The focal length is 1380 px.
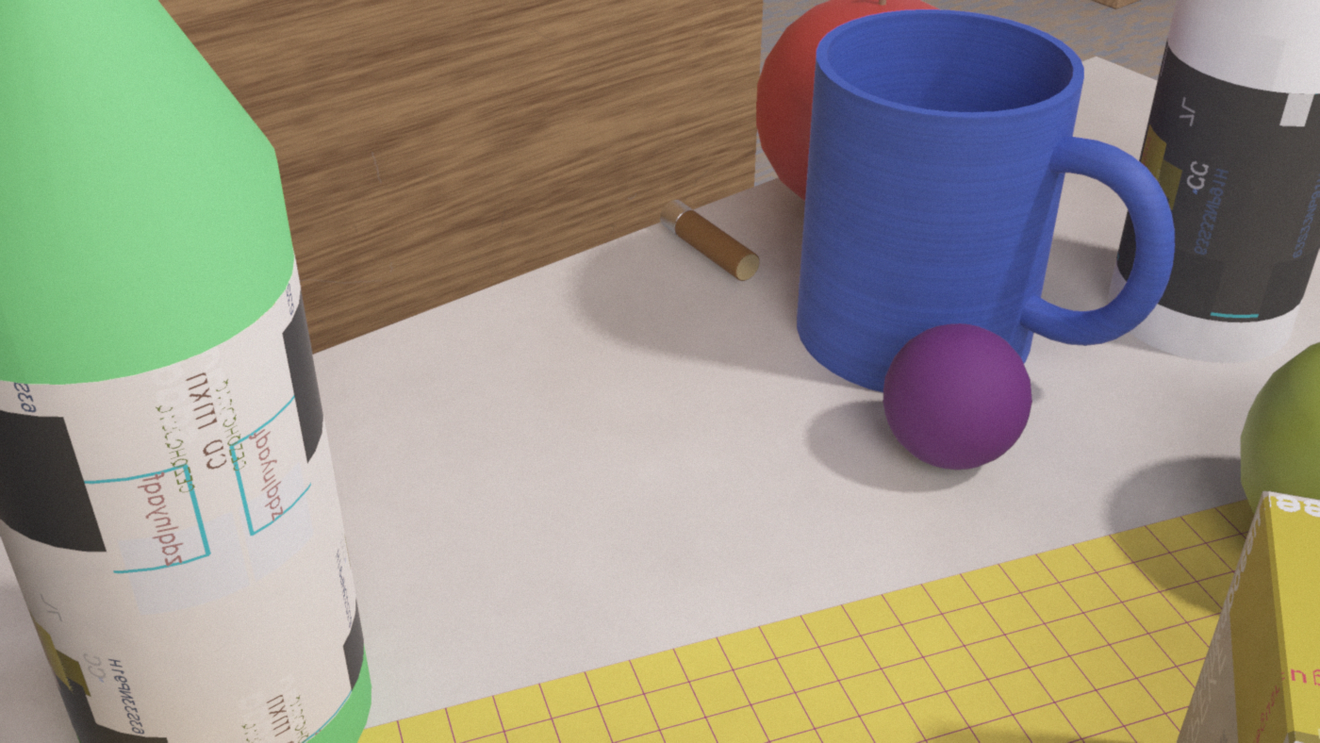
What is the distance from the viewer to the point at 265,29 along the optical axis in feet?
2.03

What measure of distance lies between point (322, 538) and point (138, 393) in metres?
0.06

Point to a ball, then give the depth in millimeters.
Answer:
[957,396], 356 millimeters

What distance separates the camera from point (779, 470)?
38.1cm

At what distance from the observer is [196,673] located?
26.1 centimetres

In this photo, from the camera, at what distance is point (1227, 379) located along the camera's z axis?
41.6 cm

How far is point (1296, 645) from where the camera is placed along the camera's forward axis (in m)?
0.23

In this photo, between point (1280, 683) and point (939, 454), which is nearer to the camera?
point (1280, 683)

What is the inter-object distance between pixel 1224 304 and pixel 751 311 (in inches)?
5.63

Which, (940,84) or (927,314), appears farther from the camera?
(940,84)

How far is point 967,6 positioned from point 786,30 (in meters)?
2.04

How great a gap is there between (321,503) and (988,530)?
0.18 metres

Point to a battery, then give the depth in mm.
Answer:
[710, 240], 464 mm

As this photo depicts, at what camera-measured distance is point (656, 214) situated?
0.83 metres

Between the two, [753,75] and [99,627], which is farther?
[753,75]

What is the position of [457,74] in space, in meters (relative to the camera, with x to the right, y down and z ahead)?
(-0.102, -0.149, 0.693)

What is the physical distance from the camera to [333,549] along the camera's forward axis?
0.28 meters

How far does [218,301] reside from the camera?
0.22 metres

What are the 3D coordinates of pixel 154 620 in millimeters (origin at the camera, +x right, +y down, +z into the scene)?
(-92, 45, 251)
